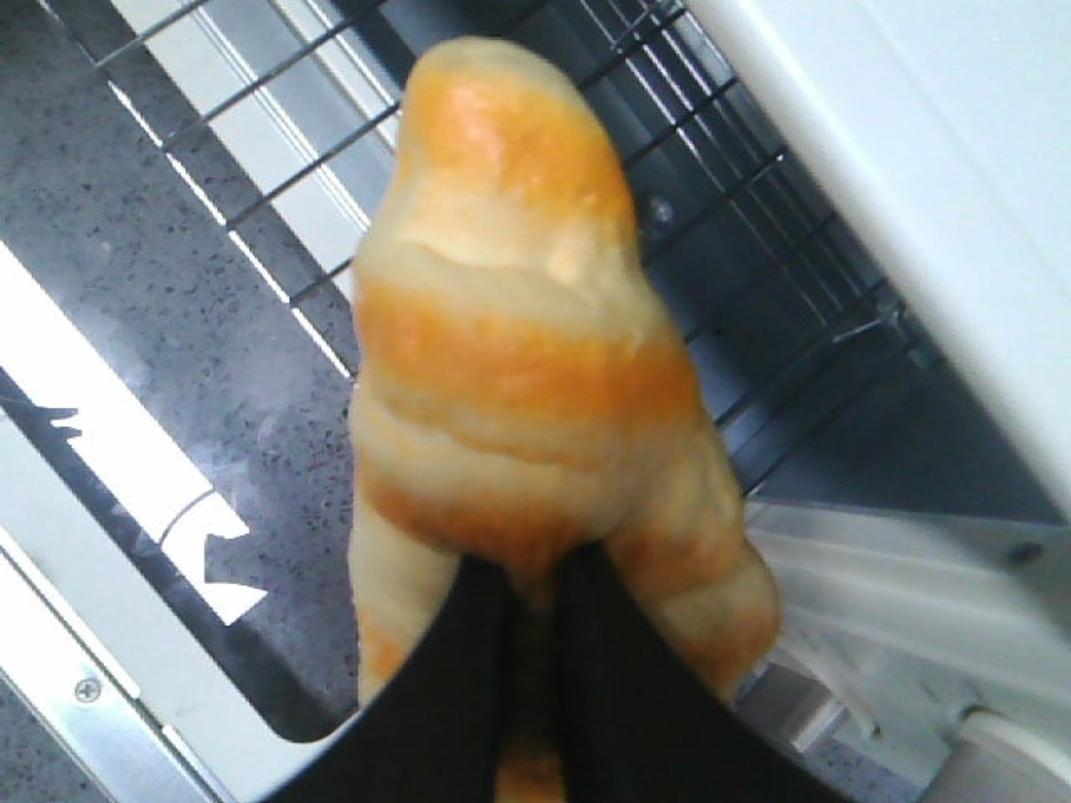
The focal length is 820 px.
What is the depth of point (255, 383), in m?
0.262
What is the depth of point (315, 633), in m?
0.253
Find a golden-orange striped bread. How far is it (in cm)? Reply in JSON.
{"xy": [529, 419], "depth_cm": 10.5}
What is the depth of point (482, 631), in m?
0.088
